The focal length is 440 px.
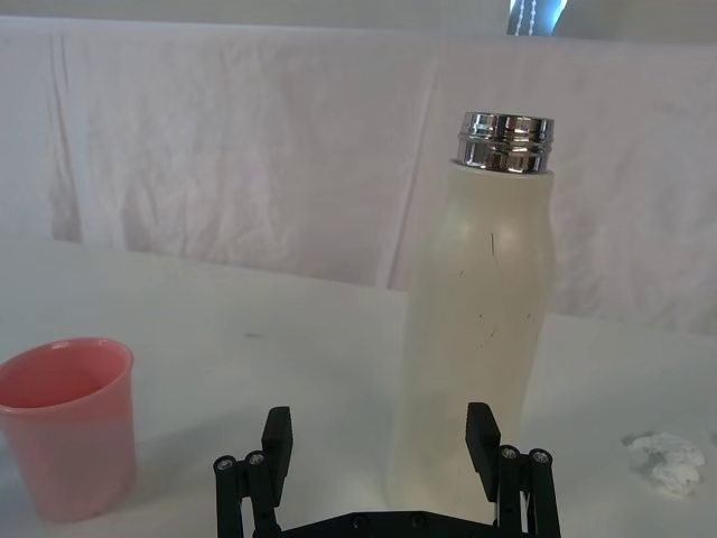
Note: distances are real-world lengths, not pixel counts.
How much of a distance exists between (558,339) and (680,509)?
0.218m

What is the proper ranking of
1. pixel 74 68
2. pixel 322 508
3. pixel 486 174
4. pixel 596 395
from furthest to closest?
pixel 74 68 → pixel 596 395 → pixel 322 508 → pixel 486 174

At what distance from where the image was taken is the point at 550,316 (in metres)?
0.531

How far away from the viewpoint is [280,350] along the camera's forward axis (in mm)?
424

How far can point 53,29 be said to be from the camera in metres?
0.615

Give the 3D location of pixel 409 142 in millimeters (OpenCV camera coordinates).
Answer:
(59, -169, 558)

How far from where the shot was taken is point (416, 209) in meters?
0.587

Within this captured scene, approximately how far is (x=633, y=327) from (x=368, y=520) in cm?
50.0

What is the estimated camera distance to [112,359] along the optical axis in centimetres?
26.1

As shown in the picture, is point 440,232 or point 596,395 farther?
point 596,395

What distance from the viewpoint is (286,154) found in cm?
60.3

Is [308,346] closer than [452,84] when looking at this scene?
Yes

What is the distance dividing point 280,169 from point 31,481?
0.465 metres

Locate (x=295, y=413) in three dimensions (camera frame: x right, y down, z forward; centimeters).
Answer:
(-5.2, 10.6, 34.0)

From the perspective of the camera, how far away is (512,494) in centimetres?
14.0

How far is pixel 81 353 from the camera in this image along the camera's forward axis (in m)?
0.262

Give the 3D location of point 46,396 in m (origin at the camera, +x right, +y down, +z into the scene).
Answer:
(-0.183, 0.070, 0.253)

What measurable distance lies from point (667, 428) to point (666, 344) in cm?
16.5

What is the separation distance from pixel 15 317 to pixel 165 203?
275mm

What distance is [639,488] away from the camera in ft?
0.952

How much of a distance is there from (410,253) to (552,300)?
0.667 ft

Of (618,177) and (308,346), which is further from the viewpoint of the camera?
(618,177)

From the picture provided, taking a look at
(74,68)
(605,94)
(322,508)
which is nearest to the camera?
(322,508)
